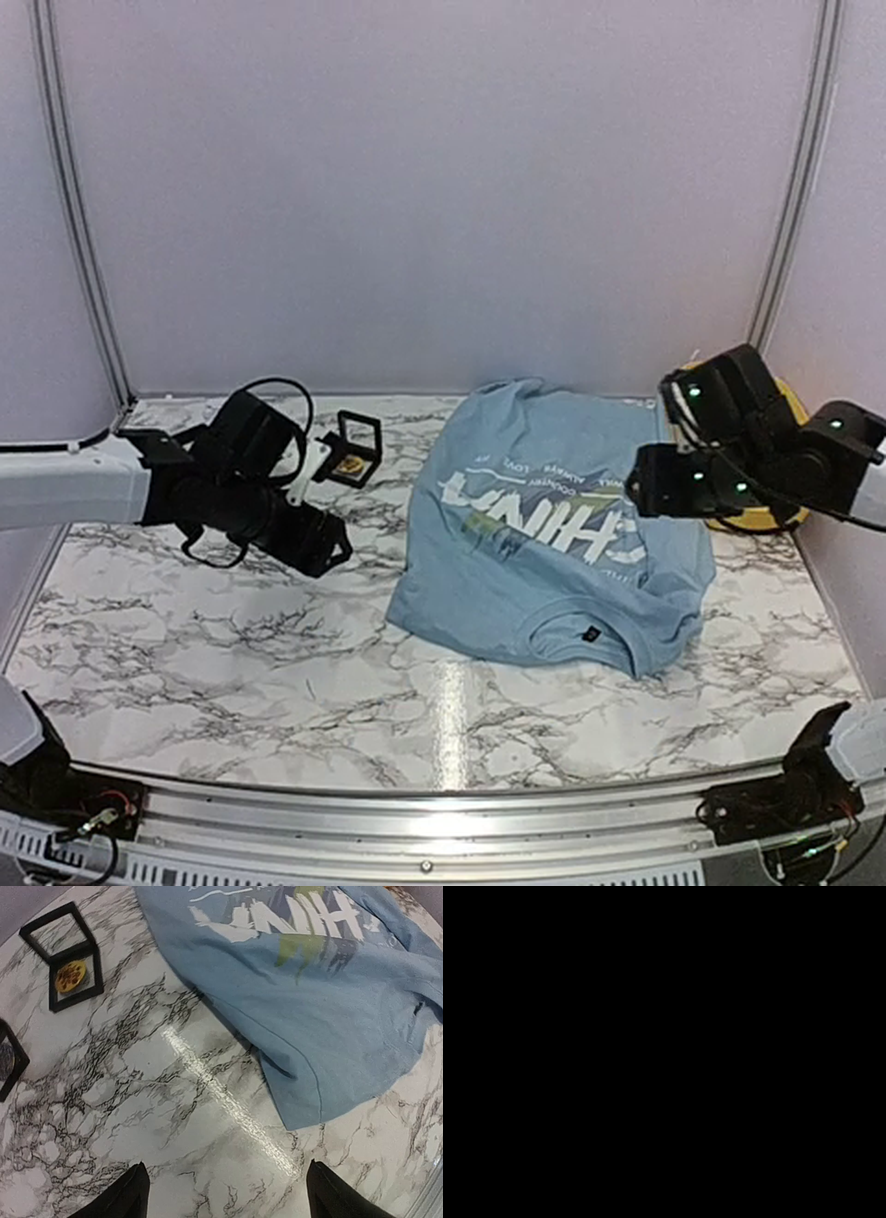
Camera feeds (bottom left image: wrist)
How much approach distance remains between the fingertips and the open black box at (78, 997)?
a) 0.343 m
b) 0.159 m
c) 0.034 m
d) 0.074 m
b
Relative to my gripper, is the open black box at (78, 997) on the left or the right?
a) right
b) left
b
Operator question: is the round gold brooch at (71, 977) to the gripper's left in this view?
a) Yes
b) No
a
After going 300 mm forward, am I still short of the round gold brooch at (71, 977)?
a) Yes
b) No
b
